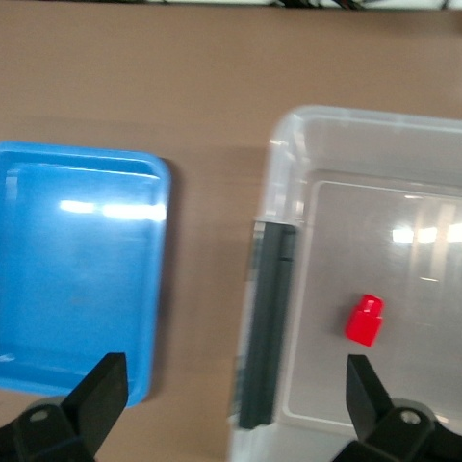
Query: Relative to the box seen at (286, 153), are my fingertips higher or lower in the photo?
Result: lower
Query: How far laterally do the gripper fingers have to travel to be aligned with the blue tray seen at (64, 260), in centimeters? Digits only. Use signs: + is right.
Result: -26.2
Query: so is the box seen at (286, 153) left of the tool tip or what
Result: no
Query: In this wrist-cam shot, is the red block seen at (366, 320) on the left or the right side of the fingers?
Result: right
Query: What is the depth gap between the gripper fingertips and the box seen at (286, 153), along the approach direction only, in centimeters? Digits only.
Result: 16.6
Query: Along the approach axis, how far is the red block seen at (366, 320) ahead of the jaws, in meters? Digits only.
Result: 0.270
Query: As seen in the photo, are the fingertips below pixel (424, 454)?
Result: no
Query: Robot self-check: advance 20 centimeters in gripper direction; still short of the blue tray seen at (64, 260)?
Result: yes
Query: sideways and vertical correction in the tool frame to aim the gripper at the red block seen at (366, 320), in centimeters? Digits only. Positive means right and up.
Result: (13.5, -6.2)
